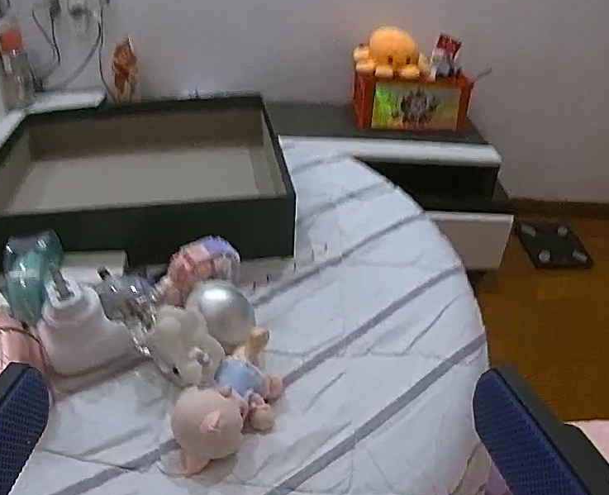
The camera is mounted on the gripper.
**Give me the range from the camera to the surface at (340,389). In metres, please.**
Approx. 0.30 metres

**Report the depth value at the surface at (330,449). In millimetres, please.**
Approx. 261 millimetres

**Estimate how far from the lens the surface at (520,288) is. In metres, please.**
Approx. 1.49 metres

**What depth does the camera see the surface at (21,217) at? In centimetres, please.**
Approx. 34 centimetres

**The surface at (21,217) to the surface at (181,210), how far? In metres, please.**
Approx. 0.12 metres

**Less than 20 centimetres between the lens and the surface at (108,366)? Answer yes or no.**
No

